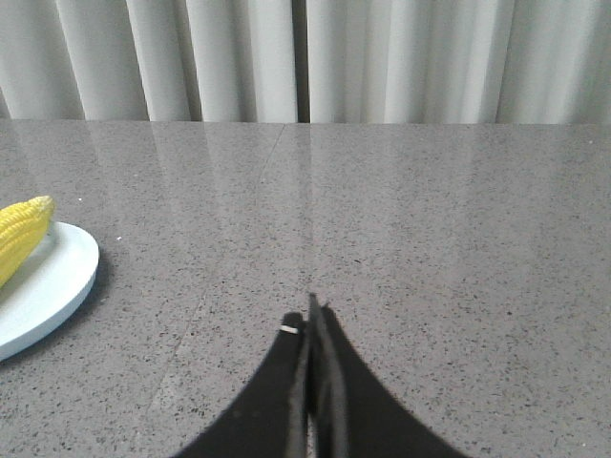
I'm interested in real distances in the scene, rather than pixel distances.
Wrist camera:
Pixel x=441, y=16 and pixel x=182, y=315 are 54 cm apart.
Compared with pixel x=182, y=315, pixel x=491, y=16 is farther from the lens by 27 cm.
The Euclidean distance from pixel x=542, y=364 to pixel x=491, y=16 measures 49 cm.
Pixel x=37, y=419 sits 28 cm from the camera.
